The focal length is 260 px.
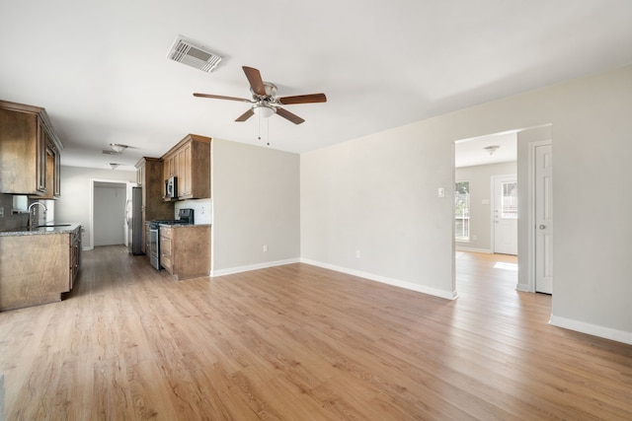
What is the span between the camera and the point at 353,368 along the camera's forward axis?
194 cm

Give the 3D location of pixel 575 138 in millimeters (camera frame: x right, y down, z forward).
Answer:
(2631, -732, 2588)

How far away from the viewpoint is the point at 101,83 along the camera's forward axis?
2611mm

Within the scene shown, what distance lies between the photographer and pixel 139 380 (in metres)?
1.80

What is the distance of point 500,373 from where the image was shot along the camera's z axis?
1.88 meters

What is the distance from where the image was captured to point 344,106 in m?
3.23

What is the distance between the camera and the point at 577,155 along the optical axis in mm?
2580

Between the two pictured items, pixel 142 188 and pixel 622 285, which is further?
pixel 142 188

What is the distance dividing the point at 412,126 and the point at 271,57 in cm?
249

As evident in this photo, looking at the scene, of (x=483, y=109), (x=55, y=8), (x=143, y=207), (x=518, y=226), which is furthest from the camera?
(x=143, y=207)

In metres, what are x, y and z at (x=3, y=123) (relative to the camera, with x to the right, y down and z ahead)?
(-3.85, -1.07, 3.14)

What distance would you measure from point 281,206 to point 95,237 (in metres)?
7.14

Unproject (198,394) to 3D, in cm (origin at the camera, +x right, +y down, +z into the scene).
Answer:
(-76, 121, 167)

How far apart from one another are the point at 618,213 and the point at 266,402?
3427 millimetres

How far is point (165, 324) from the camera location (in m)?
2.68

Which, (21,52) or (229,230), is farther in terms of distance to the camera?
(229,230)

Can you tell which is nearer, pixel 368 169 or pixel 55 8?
pixel 55 8

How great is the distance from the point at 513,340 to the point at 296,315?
7.00 feet

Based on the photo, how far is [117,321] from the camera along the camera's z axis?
2.74 metres

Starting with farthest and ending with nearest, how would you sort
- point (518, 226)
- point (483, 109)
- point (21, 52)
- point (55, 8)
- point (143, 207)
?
1. point (143, 207)
2. point (518, 226)
3. point (483, 109)
4. point (21, 52)
5. point (55, 8)

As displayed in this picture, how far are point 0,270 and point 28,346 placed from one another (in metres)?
1.52

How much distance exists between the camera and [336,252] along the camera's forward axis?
5.12m

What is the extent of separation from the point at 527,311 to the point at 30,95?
20.7 feet
